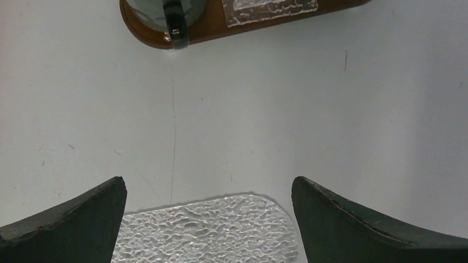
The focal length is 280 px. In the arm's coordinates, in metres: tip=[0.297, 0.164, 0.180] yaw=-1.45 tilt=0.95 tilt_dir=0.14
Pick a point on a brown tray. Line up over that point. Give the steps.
Brown tray: at (211, 28)
Spot straight below the gripper: (213, 175)
Offset right in the picture ≈ -0.002 m
Offset up in the picture ≈ 0.158 m
Picture right, in the arm's axes = (cos(yaw), sin(yaw)) = (cos(-1.45), sin(-1.45)) = (0.121, -0.993)
Picture up, in the arm's axes = (-sin(yaw), cos(yaw)) = (0.993, 0.121)
Move = offset right * picture right + offset up * picture up = -0.002 * (0.121, -0.993) + 0.158 * (0.993, 0.121) = (0.157, 0.021) m
New position = tip + move = (0.297, 0.164) + (0.157, 0.021) = (0.454, 0.185) m
Distance to move = sqrt(0.157^2 + 0.021^2) = 0.158 m
Lined up before the move (within 0.02 m)? 0.158 >= 0.02, so no
